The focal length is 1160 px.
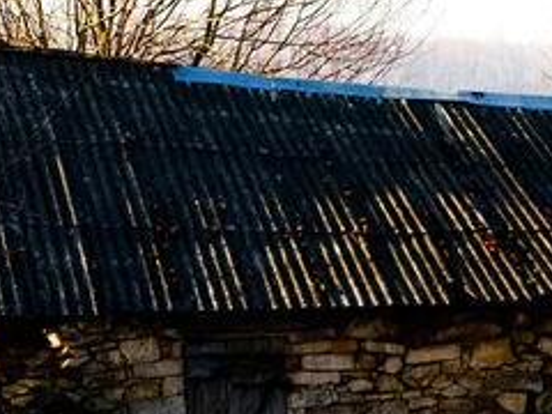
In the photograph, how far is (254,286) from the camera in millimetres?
9443

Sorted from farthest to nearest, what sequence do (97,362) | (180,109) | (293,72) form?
1. (293,72)
2. (180,109)
3. (97,362)

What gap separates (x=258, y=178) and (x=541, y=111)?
4199 millimetres

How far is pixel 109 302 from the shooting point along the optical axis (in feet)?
29.1

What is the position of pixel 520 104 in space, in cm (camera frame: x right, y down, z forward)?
(282, -118, 1341)

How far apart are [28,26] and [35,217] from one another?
8.37m

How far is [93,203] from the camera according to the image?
975 centimetres

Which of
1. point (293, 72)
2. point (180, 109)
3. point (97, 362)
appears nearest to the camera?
point (97, 362)

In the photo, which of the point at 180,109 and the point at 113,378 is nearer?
the point at 113,378

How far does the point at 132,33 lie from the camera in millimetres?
17606

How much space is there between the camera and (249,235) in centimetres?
998

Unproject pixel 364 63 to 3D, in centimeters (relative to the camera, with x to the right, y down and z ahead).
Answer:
(150, -242, 1974)

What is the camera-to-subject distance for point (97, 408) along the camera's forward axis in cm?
892

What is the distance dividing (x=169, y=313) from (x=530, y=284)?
3311mm

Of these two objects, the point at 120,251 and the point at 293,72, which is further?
the point at 293,72

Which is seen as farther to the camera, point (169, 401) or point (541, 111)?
point (541, 111)

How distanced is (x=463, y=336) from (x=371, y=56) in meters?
10.3

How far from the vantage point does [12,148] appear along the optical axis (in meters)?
9.92

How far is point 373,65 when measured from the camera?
65.5 ft

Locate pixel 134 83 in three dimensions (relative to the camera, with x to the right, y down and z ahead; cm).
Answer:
(-139, -121, 1155)

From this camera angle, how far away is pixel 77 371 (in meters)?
8.91

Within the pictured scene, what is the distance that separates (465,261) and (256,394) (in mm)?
2281

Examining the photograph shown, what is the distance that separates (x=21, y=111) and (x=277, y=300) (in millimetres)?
3003
